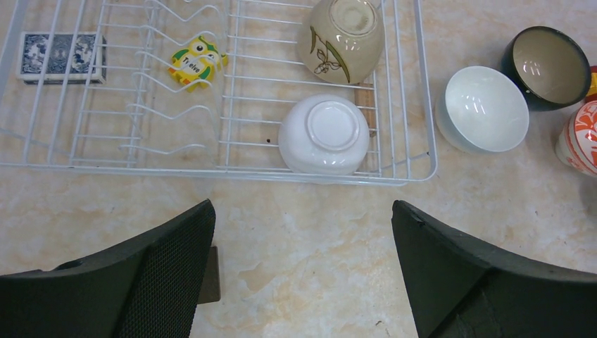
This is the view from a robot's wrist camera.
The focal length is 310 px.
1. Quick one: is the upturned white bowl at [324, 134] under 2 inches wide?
No
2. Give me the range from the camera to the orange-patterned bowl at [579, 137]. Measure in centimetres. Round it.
The orange-patterned bowl at [579, 137] sits about 40 centimetres away.
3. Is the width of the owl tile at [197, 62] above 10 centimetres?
No
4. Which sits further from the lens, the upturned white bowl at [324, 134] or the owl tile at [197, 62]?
The owl tile, it's more distant.
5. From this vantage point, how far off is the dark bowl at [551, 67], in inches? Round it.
Looks like 18 inches.
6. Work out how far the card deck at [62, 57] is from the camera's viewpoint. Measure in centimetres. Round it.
That's 37 centimetres.
